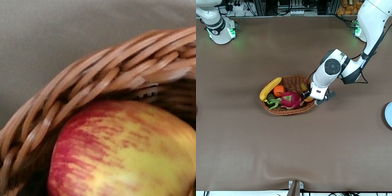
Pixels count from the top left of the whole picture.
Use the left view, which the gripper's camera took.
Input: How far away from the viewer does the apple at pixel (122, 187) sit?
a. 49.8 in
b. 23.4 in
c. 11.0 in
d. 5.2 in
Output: d. 5.2 in
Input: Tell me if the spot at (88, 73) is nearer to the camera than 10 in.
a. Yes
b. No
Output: a. Yes
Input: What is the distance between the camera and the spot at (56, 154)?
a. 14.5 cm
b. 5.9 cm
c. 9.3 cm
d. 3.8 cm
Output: a. 14.5 cm
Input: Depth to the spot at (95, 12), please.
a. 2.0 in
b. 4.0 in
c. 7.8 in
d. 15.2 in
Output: c. 7.8 in
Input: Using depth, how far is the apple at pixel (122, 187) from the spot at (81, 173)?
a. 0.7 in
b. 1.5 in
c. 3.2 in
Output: a. 0.7 in
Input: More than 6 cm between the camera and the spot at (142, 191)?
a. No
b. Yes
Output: b. Yes
